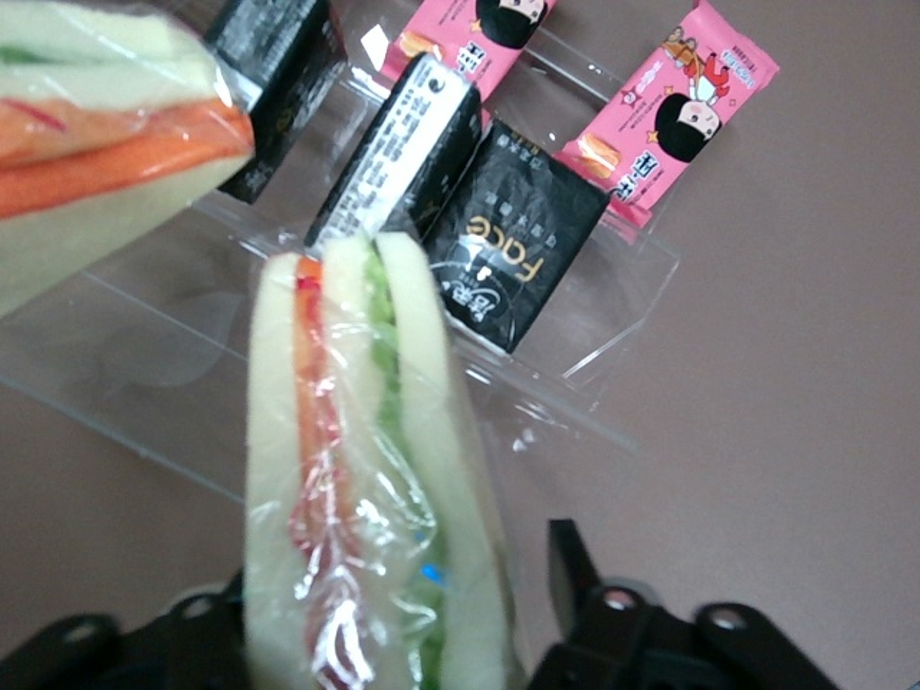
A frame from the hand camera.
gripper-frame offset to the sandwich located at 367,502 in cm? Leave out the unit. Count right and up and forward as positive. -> (-1.0, 2.7, -3.9)
